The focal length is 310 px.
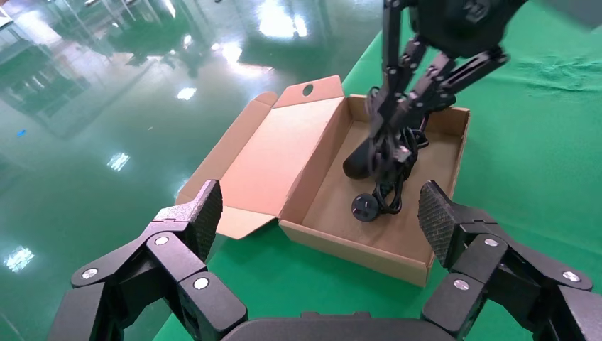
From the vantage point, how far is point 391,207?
0.372 m

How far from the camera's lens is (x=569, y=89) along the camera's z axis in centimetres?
42.2

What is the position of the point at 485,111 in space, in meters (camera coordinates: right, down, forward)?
(0.261, -0.089, 0.436)

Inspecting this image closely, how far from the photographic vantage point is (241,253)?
16.32 inches

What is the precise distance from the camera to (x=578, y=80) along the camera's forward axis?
426 mm

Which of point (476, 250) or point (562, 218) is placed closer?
point (476, 250)

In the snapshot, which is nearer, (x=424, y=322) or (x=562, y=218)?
(x=424, y=322)

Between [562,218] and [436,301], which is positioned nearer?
[436,301]

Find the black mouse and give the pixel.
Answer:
[358, 160]

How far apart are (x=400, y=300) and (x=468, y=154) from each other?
0.211 m

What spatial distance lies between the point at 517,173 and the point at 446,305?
0.378m

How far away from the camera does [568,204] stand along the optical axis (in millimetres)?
343

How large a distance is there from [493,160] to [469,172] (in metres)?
0.036

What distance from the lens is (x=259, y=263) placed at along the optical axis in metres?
0.399

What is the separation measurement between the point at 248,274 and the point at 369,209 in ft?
0.574

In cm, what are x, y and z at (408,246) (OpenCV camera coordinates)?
(12.4, 8.3, 35.8)

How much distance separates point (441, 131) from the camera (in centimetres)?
43.3

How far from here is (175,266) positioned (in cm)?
9.3
